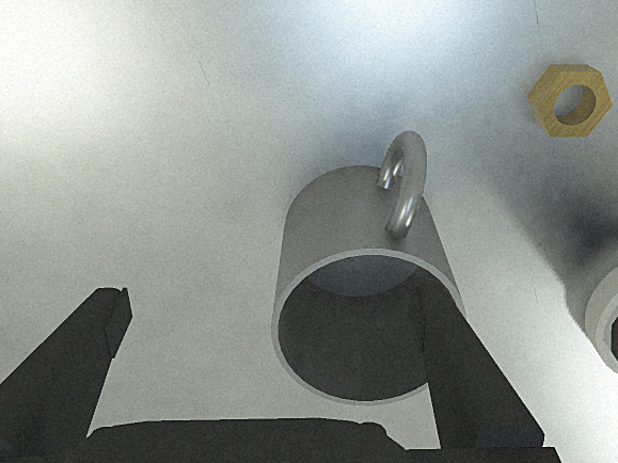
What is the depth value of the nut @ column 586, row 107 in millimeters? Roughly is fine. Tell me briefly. 293 millimetres.
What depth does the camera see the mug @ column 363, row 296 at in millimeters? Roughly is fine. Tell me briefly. 355 millimetres, roughly.
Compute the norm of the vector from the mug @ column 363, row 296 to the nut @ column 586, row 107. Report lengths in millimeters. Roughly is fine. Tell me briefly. roughly 160 millimetres
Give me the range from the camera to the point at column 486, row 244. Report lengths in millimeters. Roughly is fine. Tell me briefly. Somewhere near 341 millimetres.
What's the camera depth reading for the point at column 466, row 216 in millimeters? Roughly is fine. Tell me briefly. Somewhere near 332 millimetres.
